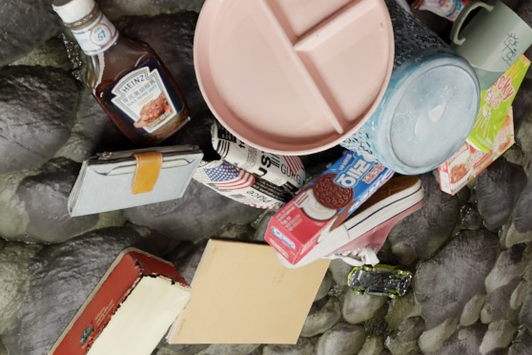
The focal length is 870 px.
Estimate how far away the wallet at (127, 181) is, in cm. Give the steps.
Opposite edges: (72, 187), (197, 167)
Physical size ≈ 14.0 cm
Size in the image = √((197 − 72)² + (187 − 167)²) = 127 px
Depth = focal length × physical size / size in the image = 870 × 14.0 / 127 = 95.9 cm
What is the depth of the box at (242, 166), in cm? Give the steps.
Opposite edges: (210, 141), (305, 181)
Physical size ≈ 12.7 cm
Size in the image = √((305 − 210)² + (181 − 141)²) = 103 px
Depth = focal length × physical size / size in the image = 870 × 12.7 / 103 = 107.3 cm
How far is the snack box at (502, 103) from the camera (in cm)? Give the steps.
Opposite edges: (520, 56), (478, 150)
Physical size ≈ 14.9 cm
Size in the image = √((520 − 478)² + (150 − 56)²) = 103 px
Depth = focal length × physical size / size in the image = 870 × 14.9 / 103 = 125.9 cm
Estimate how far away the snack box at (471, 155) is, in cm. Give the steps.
Opposite edges: (439, 187), (513, 123)
Physical size ≈ 14.7 cm
Size in the image = √((513 − 439)² + (187 − 123)²) = 98 px
Depth = focal length × physical size / size in the image = 870 × 14.7 / 98 = 130.5 cm
